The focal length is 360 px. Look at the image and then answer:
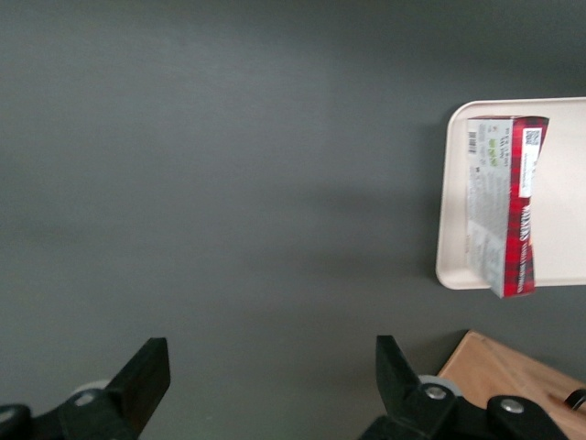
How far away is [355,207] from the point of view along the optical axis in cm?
50.4

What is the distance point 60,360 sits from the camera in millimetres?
569

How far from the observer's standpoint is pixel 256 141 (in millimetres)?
478

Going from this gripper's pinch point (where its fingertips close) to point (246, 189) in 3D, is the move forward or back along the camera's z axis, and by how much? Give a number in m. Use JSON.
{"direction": "forward", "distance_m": 0.332}

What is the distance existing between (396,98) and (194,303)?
0.414 meters

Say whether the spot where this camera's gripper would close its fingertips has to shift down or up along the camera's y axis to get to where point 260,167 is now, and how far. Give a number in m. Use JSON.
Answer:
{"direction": "up", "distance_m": 0.131}

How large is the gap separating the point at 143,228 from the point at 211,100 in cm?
20.6

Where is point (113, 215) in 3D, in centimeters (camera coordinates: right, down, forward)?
(-25.9, -1.3, 50.5)

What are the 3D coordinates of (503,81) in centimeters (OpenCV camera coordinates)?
(27.0, -18.7, 45.9)

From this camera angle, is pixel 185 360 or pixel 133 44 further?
pixel 185 360

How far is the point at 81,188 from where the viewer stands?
0.494 metres

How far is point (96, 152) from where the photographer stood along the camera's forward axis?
0.480 m

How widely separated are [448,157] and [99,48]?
475 mm

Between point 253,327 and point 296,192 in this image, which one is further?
point 253,327

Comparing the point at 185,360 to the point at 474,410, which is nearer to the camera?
the point at 474,410

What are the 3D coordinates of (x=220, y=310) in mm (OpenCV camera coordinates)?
(-116, 132, 547)

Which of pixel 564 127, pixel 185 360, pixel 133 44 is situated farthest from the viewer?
pixel 185 360

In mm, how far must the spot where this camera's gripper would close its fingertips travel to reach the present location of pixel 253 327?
411

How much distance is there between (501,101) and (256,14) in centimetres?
33.1

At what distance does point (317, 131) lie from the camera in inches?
18.70

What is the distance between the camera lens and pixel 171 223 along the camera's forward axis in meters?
0.508

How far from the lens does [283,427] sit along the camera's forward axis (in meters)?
0.610

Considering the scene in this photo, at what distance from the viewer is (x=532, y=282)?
16.80 inches

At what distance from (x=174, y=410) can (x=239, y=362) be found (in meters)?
0.148

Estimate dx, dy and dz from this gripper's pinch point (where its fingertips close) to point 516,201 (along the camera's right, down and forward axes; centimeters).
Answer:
(25.6, -7.8, 22.5)

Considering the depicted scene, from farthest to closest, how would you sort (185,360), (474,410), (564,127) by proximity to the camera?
(185,360) → (564,127) → (474,410)

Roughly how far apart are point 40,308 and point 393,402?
23.86 inches
